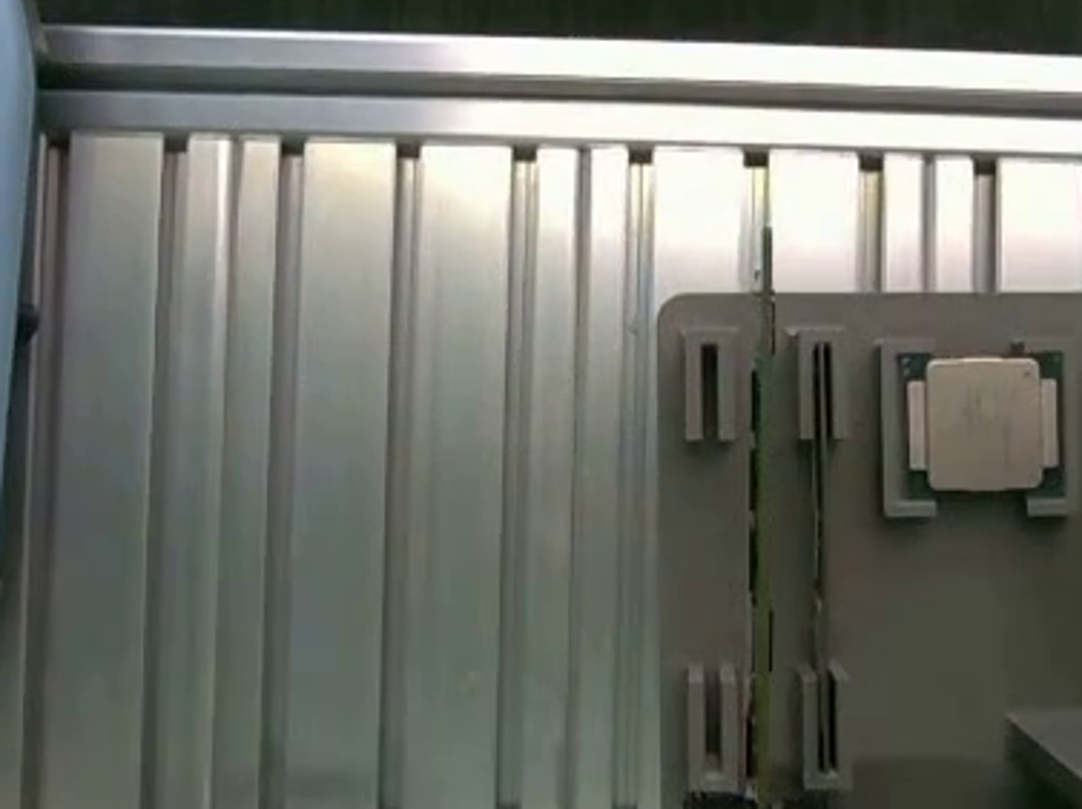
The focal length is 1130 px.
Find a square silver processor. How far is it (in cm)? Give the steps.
Pixel: (982, 403)
Edge pixels: (984, 360), (984, 491)
Apparent size = 491 - 360 = 131 px
True size ≈ 4.3 cm
Depth = focal length × true size / apparent size = 1130 × 4.3 / 131 = 37.1 cm
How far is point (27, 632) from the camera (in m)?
0.375
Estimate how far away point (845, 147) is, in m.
0.392
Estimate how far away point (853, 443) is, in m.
0.378
